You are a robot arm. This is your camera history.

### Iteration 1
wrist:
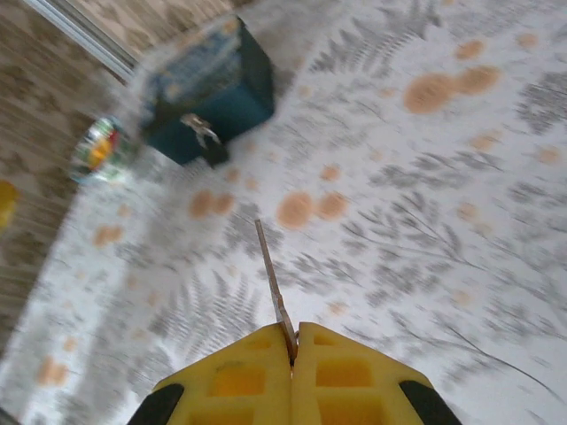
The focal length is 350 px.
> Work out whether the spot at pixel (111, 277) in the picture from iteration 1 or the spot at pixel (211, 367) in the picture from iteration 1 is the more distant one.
the spot at pixel (111, 277) in the picture from iteration 1

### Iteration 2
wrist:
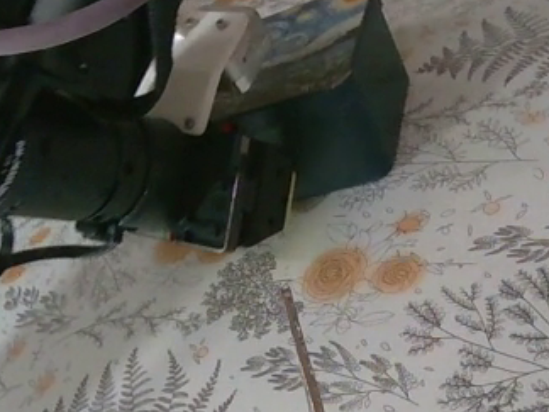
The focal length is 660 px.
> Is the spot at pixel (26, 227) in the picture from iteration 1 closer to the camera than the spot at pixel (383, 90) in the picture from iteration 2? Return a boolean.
false
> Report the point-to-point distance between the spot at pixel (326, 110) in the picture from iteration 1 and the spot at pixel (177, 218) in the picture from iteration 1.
23.8 centimetres
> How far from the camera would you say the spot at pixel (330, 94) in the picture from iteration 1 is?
40.2 centimetres
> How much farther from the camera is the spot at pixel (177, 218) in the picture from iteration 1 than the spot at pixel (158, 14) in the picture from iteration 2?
16.6 centimetres
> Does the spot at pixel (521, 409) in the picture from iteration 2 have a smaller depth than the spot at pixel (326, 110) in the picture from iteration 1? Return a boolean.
true
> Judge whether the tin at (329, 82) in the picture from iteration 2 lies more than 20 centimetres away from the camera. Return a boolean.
true
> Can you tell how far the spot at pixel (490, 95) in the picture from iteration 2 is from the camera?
44.0 centimetres
